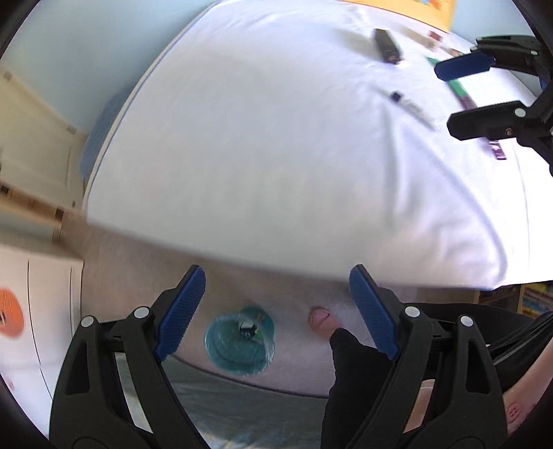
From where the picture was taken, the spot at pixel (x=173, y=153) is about 216 mm away.
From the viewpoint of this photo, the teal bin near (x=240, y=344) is 731 mm away.
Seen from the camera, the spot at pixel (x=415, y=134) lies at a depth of 193 mm.
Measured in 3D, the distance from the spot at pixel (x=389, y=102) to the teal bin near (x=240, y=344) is 876 mm.
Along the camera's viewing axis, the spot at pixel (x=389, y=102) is 206 mm out.
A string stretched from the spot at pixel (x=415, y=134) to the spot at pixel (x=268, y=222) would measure 192 mm.
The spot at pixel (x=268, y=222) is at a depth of 187 mm.
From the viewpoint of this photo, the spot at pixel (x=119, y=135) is 239 mm away.
